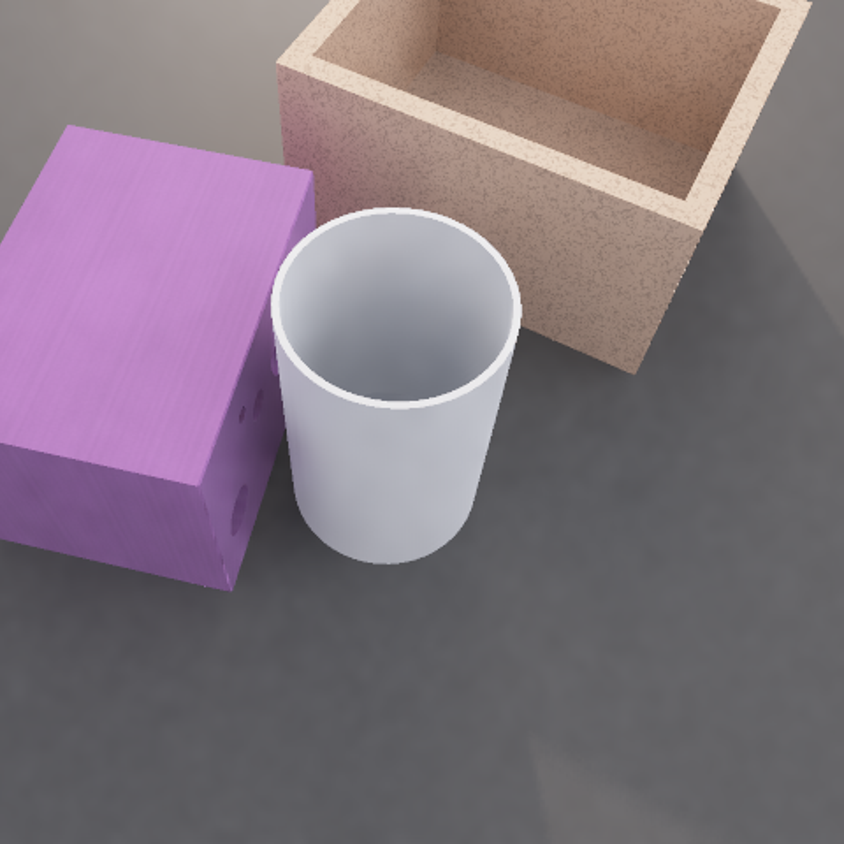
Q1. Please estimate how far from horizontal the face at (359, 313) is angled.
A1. Approx. 90 degrees.

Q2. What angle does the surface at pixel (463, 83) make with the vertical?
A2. Approx. 90 degrees.

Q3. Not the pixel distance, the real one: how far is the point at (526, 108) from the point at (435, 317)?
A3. Approx. 6 in.

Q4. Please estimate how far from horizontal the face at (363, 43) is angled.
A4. Approx. 90 degrees.

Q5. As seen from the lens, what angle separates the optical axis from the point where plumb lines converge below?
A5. Approx. 30 degrees.

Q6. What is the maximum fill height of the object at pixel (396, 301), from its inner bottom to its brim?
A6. Approx. 3 in.

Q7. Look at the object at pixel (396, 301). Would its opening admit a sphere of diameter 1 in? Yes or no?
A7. Yes.

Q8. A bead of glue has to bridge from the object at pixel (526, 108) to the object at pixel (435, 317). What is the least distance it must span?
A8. Approx. 2 in.

